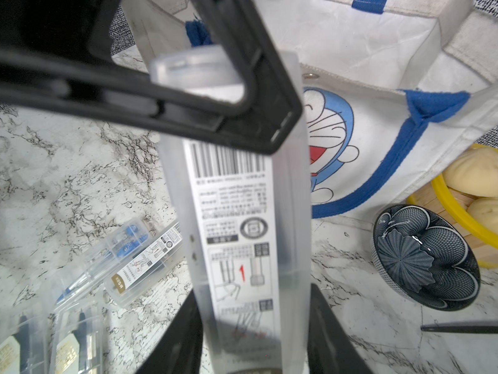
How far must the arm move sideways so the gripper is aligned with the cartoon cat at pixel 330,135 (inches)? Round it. 3 inches to the right
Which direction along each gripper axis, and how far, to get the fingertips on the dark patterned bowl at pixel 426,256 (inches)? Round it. 9 inches to the right, 5 inches down, 6 inches forward
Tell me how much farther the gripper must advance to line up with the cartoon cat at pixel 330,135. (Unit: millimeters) 141 millimeters
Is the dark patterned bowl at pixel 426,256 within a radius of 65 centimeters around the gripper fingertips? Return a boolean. True
